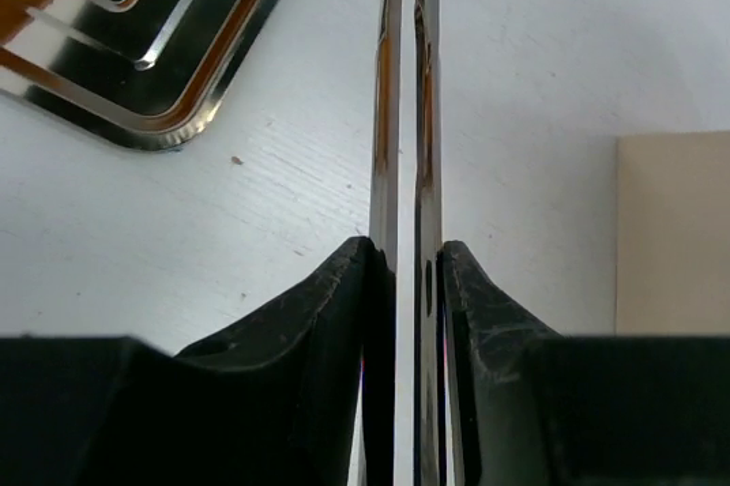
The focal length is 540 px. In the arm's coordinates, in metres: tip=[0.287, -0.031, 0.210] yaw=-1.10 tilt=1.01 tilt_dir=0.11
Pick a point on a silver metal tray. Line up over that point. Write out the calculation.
Silver metal tray: at (140, 37)
Spot straight below the gripper: (256, 228)
Error right in the image ≈ -0.065 m
Error up in the image ≈ 0.105 m
Image right, in the arm's axes = (cos(yaw), sin(yaw)) = (cos(-1.10), sin(-1.10)) = (0.454, -0.891)
Image up, in the arm's axes = (-sin(yaw), cos(yaw)) = (0.891, 0.454)
Move = error right · image right + error up · image up = -0.065 · (0.454, -0.891) + 0.105 · (0.891, 0.454) = (0.064, 0.106) m
Goal = tip + move = (0.287, -0.031) + (0.064, 0.106) = (0.351, 0.075) m
Length of the move = √(0.064² + 0.106²) = 0.124 m
Lined up before the move (within 0.02 m)? 0.124 ≥ 0.02, so no
